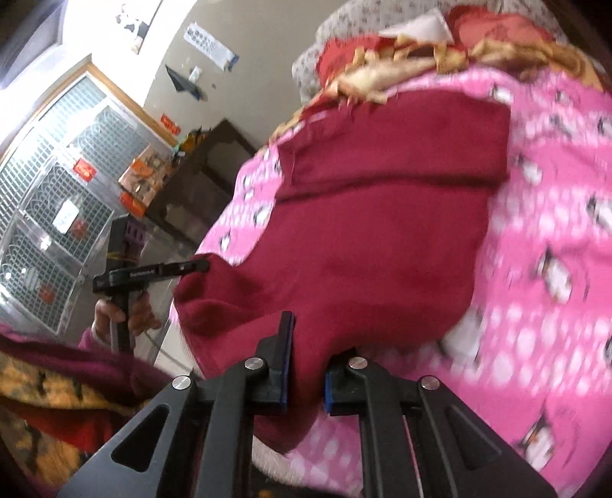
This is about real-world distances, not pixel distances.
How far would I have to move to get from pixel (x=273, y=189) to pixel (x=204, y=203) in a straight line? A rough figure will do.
~2249mm.

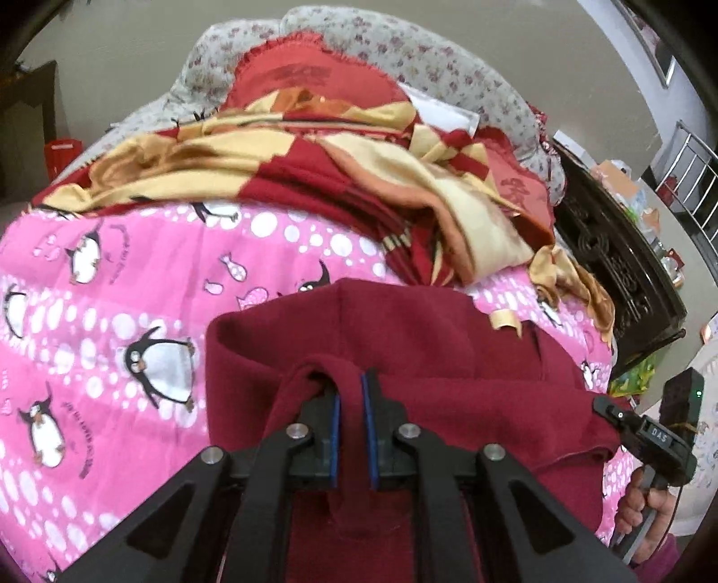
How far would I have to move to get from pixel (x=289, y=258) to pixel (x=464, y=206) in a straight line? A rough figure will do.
~159mm.

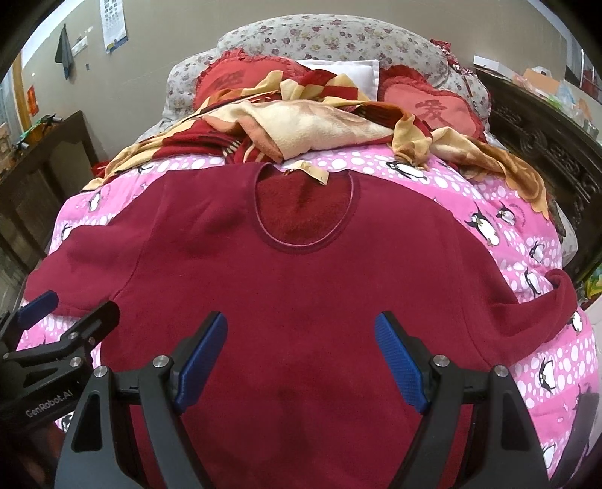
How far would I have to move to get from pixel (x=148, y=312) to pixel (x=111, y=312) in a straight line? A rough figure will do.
~68mm.

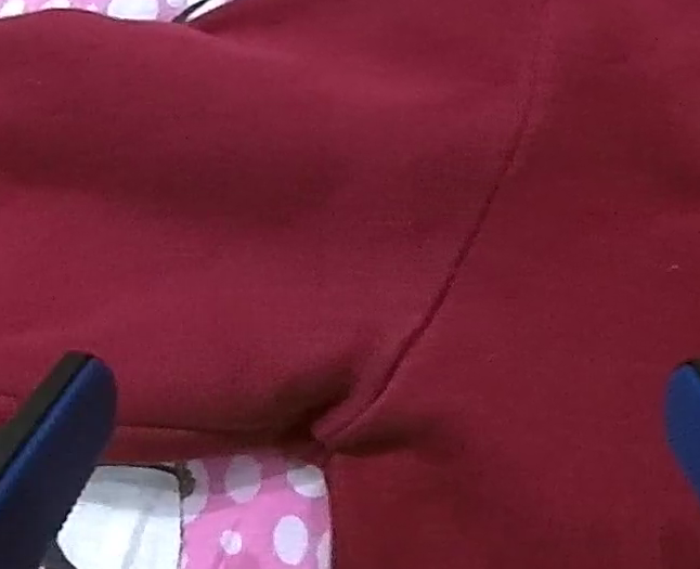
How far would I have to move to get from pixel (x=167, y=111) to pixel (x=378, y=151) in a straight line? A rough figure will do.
~56mm.

